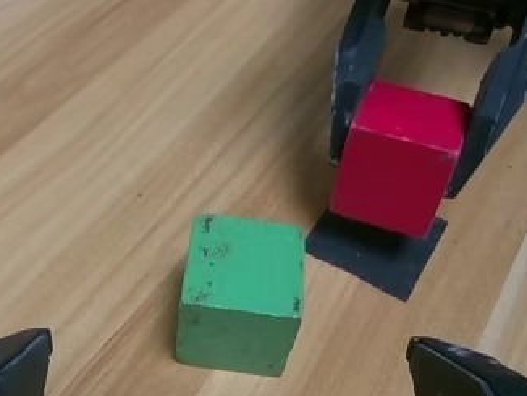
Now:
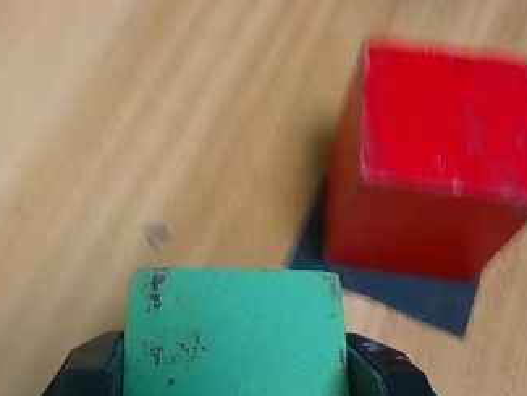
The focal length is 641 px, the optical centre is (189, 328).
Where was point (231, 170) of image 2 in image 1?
[273, 193]
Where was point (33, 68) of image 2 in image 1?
[154, 120]
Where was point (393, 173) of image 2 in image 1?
[367, 187]
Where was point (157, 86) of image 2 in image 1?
[232, 141]
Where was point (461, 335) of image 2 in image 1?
[404, 301]
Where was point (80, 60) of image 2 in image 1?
[185, 120]
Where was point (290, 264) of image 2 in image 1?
[303, 248]
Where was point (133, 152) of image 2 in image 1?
[212, 175]
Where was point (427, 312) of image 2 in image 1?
[385, 285]
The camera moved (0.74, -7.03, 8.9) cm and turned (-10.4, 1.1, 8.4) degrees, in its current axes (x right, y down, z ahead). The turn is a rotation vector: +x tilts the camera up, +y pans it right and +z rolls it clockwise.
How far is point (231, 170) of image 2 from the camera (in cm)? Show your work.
In image 1: (273, 193)
Lens distortion: small
Without the rotation = (273, 193) rotated by (10.4, -1.1, -8.4) degrees = (234, 55)
Shift in y = 55 - 170 = -115 px
Pixels from centre = 55 - 328 = -273 px
Depth = (focal length * move down - pixels from centre * move ahead) / shift = (641 * (-7.03) - (-273) * 8.9) / (-115) = (-4506.23 - (-2429.7)) / (-115) = -2076.53 / (-115) = 18.1 cm
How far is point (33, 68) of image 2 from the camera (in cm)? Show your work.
In image 1: (154, 120)
Lens distortion: small
Without the rotation = (154, 120) rotated by (10.4, -1.1, -8.4) degrees = (97, -9)
Shift in y = -9 - 68 = -77 px
Pixels from centre = -9 - 328 = -337 px
Depth = (focal length * move down - pixels from centre * move ahead) / shift = (641 * (-7.03) - (-337) * 8.9) / (-77) = (-4506.23 - (-2999.3)) / (-77) = -1506.93 / (-77) = 19.6 cm
